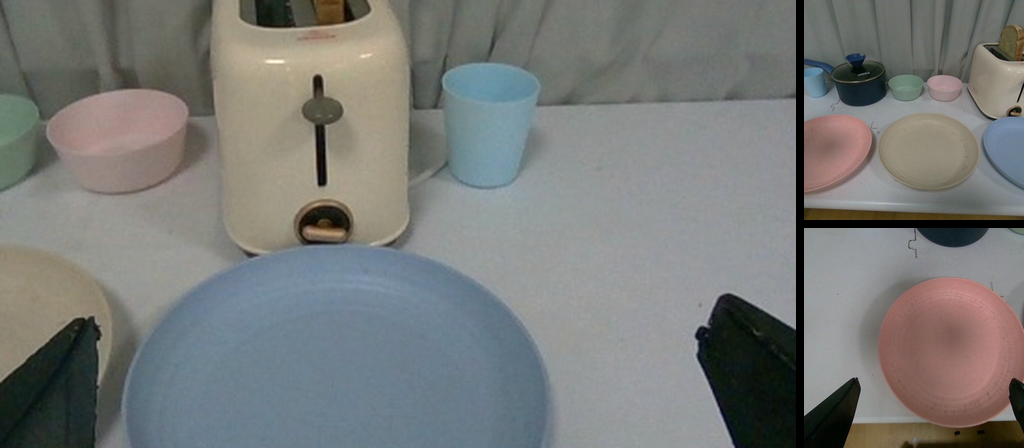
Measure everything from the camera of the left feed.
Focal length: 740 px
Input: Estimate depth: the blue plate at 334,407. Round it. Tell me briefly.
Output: 41 cm, roughly.
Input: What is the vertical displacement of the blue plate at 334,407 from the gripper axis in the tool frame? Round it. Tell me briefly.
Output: Target offset 25 cm down.
